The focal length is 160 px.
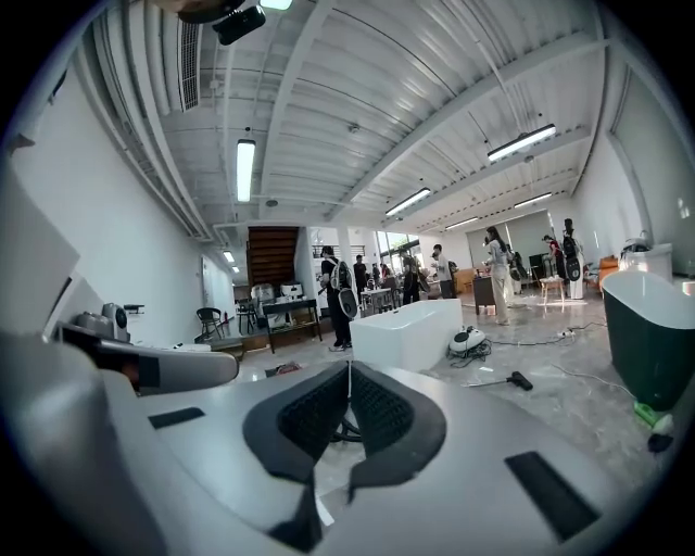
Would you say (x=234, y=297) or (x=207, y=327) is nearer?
(x=207, y=327)

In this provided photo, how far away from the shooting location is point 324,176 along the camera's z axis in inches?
100.21

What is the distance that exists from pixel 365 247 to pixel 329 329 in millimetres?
2846

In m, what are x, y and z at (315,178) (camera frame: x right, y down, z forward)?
(-0.603, -1.767, 2.556)

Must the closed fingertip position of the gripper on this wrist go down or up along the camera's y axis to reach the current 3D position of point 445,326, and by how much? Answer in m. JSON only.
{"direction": "down", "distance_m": 0.493}

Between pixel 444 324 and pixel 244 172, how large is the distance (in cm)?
302.5

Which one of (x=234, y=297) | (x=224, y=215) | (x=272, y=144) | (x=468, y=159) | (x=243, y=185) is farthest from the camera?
(x=234, y=297)

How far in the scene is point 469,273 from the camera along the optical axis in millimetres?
5484

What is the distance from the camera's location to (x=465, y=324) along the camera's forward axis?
2636 mm

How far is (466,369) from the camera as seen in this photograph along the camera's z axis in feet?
4.24

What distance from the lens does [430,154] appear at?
216.7 cm

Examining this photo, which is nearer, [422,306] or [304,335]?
[422,306]

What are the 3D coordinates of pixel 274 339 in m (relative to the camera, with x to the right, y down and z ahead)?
(-1.546, 1.210, 3.060)

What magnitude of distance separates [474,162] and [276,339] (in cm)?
521.6

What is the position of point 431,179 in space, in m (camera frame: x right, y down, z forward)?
(1.704, -2.101, 2.908)

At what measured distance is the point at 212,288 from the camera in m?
4.10

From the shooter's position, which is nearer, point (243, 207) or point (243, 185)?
point (243, 185)

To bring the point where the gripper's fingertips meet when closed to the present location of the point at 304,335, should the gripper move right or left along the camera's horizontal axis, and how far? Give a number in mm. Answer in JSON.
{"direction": "left", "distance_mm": 985}

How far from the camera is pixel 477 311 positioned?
291.7 centimetres

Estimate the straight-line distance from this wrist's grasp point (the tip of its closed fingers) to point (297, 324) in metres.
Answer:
3.53

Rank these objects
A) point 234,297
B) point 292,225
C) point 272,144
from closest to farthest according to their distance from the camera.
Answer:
point 272,144
point 292,225
point 234,297

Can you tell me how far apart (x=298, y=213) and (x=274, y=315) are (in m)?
2.50

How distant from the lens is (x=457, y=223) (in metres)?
4.70

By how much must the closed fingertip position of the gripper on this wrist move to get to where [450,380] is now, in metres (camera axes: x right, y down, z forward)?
(0.916, 0.862, 1.110)

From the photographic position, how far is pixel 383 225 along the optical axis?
4.76 m

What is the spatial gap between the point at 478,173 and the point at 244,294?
7.16m

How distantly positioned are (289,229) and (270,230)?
0.49 metres
